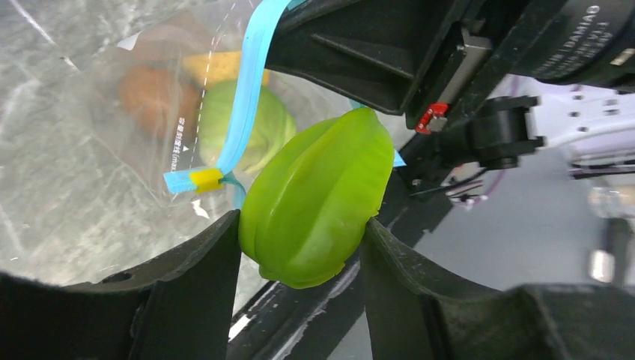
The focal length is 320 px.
- Now find how far the zip-top bag at [161, 142] is from the teal zipper at [246, 90].
- ~10in
- Relative to the camera, is the green ridged fruit at [317, 195] nearer than the teal zipper at [246, 90]? Write 1 for yes and 0 for no.
- 1
- Which of the point at [546, 268] and the zip-top bag at [161, 142] is the camera farther from?
- I think the point at [546, 268].
- Does the camera see the point at [553, 70] from a shorter distance than the point at [366, 334]? Write 1 for yes and 0 for no.
- 1
- What's the front-to-back distance from the point at [454, 222] to the point at [545, 200], relative to the camera?
- 4in more distance.
